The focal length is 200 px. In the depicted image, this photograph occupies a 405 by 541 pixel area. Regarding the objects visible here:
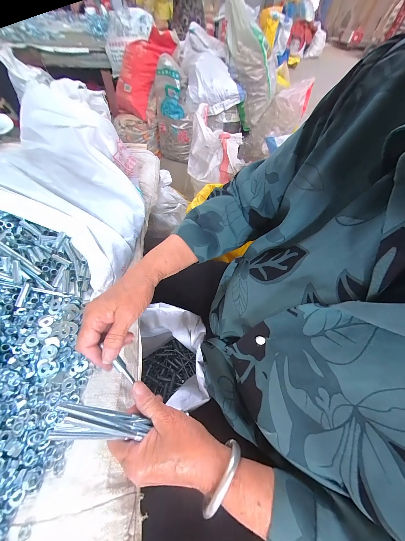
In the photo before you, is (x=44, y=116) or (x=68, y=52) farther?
(x=68, y=52)

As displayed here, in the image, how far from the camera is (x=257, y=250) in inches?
11.81

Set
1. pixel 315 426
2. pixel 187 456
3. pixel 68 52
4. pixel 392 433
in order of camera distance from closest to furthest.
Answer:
pixel 392 433 → pixel 315 426 → pixel 187 456 → pixel 68 52

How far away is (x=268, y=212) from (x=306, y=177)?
0.077m

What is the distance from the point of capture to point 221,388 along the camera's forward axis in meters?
0.333

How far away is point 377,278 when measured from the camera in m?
0.141

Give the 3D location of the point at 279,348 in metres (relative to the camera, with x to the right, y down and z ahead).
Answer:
(0.085, 0.086, 0.216)

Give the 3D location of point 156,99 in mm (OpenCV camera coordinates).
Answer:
(-311, -1148, 1322)

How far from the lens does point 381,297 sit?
14.0 centimetres

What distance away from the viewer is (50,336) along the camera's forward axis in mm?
317

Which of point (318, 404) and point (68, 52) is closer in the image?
point (318, 404)

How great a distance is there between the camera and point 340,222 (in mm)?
180

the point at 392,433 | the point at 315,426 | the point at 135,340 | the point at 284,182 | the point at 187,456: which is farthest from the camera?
the point at 135,340

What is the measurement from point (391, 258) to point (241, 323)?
17.3 cm

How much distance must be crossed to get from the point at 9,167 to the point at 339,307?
0.632 meters

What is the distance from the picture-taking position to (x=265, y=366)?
0.228 meters

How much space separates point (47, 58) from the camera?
4.990ft

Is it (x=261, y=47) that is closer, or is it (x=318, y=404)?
(x=318, y=404)

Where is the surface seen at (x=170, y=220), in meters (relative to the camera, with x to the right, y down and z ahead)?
(-0.127, -0.193, 0.769)

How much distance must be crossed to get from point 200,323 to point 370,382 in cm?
36.0

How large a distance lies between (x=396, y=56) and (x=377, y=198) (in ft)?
0.369

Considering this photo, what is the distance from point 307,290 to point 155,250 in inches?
8.11

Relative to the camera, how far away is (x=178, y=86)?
1182 mm
